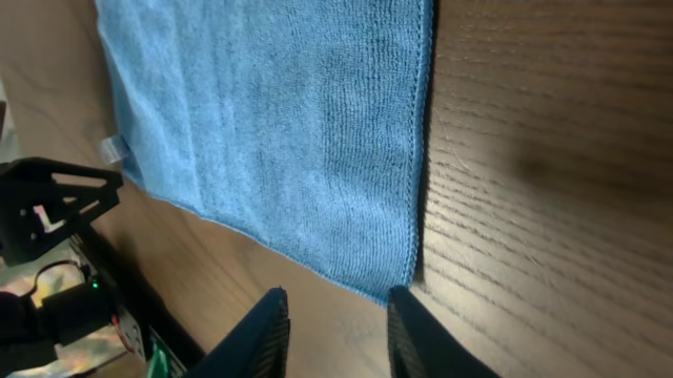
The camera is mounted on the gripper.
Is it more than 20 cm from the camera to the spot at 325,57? No.
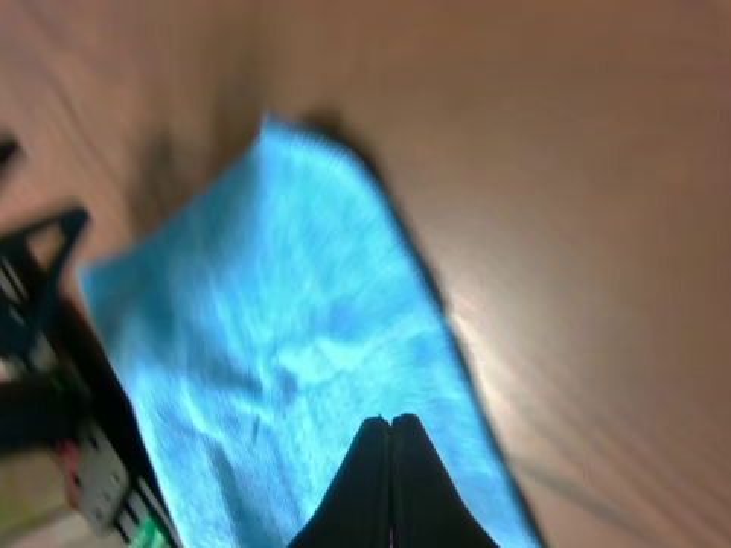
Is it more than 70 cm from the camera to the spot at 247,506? No.
